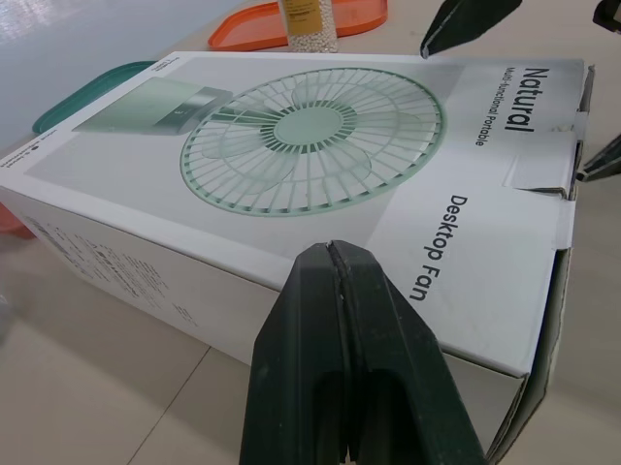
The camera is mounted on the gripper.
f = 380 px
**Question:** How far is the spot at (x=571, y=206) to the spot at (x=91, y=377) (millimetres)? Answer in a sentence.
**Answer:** The spot at (x=571, y=206) and the spot at (x=91, y=377) are 223 mm apart.

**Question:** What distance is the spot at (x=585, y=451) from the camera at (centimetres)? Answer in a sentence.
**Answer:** The spot at (x=585, y=451) appears at a camera distance of 13.3 cm.

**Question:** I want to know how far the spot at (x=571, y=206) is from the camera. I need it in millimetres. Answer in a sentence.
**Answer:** Looking through the camera, the spot at (x=571, y=206) is about 108 mm away.

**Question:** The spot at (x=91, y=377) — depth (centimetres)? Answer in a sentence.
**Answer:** The spot at (x=91, y=377) is at a depth of 19.5 cm.

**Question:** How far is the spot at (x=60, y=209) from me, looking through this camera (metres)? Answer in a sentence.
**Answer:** In camera coordinates, the spot at (x=60, y=209) has a depth of 0.157 m.

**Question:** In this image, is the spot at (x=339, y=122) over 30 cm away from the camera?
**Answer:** No

